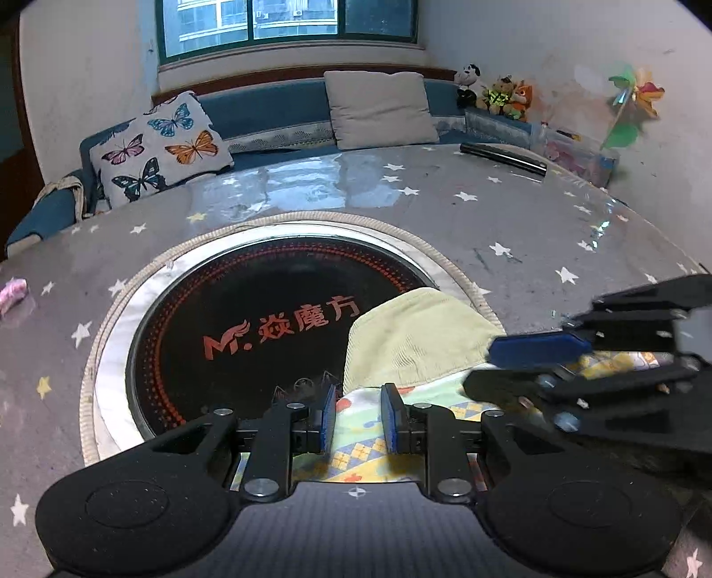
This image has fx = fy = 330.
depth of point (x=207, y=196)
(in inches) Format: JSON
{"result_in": 15.1}
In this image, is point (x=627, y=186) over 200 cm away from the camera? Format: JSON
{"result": false}
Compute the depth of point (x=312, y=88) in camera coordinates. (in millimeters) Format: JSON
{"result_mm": 1443}
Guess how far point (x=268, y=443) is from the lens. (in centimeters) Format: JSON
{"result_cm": 7.9}
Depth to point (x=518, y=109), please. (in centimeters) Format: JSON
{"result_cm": 152.0}
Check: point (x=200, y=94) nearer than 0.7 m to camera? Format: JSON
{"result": false}
